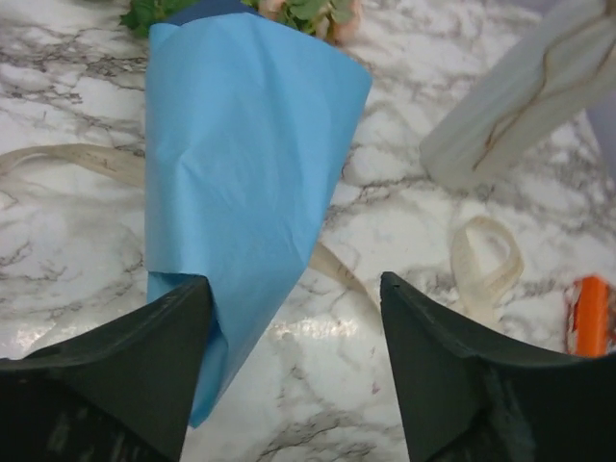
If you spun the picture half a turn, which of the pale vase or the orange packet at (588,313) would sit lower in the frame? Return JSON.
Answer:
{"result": "the pale vase"}
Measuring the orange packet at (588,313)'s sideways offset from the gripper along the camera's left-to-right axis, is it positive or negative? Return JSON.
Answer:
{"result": "positive"}
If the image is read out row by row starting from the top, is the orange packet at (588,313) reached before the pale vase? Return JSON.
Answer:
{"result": "no"}
